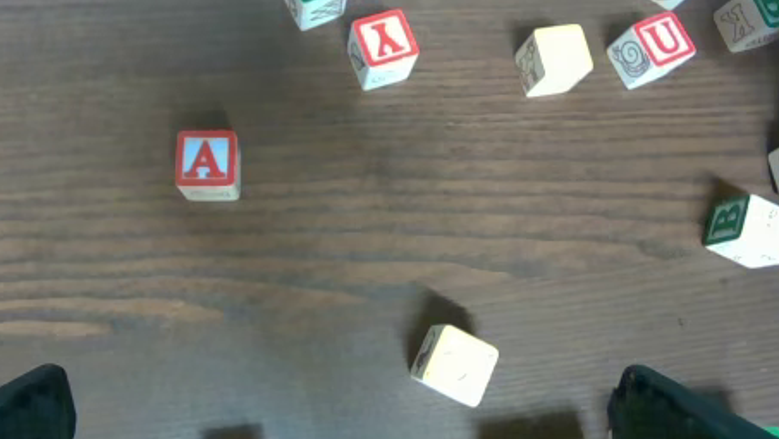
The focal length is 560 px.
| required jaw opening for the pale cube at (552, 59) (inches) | 1.6 |
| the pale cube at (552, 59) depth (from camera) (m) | 0.315 |
